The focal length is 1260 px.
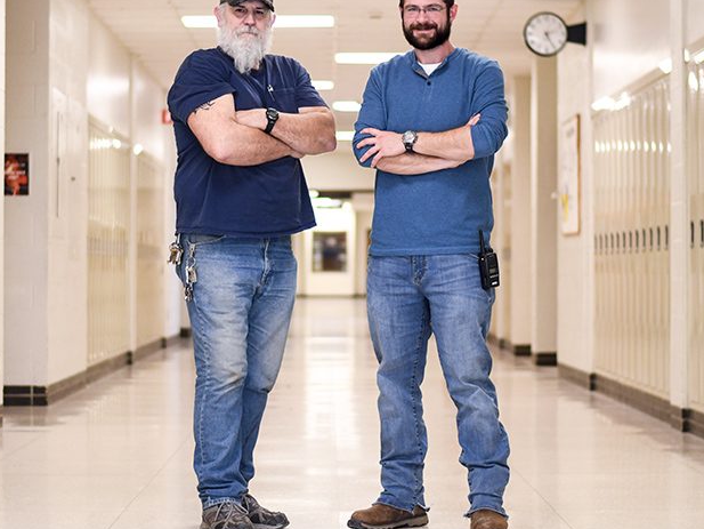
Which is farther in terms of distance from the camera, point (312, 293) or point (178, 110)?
point (312, 293)

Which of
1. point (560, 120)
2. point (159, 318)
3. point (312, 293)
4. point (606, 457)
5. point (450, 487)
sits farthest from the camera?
point (312, 293)

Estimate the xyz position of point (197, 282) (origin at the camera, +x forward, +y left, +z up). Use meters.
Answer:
(3.93, 0.48, -0.06)

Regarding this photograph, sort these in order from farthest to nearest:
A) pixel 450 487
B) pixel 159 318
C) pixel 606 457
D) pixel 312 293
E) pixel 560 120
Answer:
pixel 312 293 > pixel 159 318 > pixel 560 120 > pixel 606 457 > pixel 450 487

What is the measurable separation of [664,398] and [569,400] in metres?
1.26

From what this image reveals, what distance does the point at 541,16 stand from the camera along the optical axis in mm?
9794

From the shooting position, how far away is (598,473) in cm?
532

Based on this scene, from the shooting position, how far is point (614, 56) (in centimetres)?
914

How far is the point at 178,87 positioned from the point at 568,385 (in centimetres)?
676

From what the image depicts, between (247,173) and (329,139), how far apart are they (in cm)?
28

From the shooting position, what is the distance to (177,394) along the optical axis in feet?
29.5

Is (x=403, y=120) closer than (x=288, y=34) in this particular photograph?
Yes

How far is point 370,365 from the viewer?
11.8 metres

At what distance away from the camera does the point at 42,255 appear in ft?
28.4

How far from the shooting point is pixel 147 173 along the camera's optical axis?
14.0 m

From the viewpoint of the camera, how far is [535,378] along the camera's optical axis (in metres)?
10.7

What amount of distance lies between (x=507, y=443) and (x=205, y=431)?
0.93 metres

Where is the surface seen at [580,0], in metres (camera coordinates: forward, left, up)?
(10.26, -1.85, 2.14)

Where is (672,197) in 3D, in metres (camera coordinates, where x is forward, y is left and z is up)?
(7.40, -1.87, 0.39)

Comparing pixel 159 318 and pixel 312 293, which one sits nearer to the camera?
pixel 159 318

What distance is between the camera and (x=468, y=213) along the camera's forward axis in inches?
153

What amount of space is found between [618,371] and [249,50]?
5644 mm

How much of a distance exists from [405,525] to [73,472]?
6.09ft
